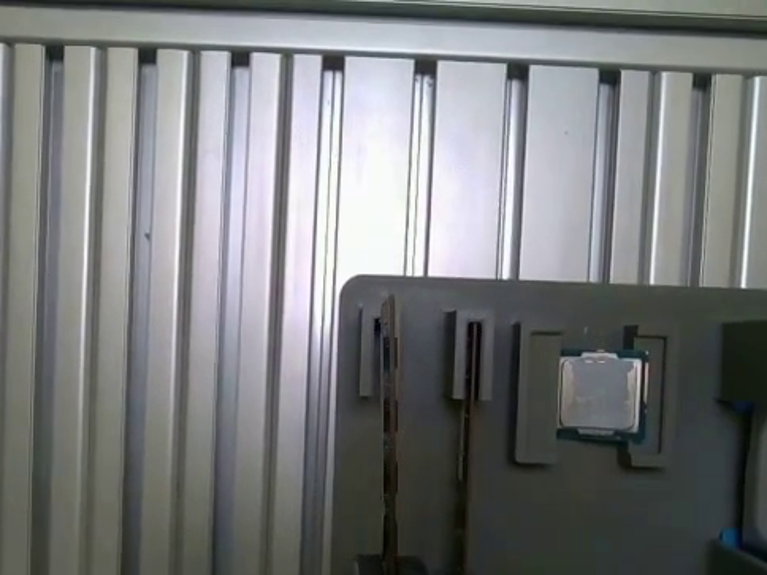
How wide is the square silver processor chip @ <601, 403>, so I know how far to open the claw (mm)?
Close to 32 millimeters.

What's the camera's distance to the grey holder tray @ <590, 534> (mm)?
Its depth is about 263 millimeters.

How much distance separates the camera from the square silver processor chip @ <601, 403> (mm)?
Its depth is about 251 millimeters.

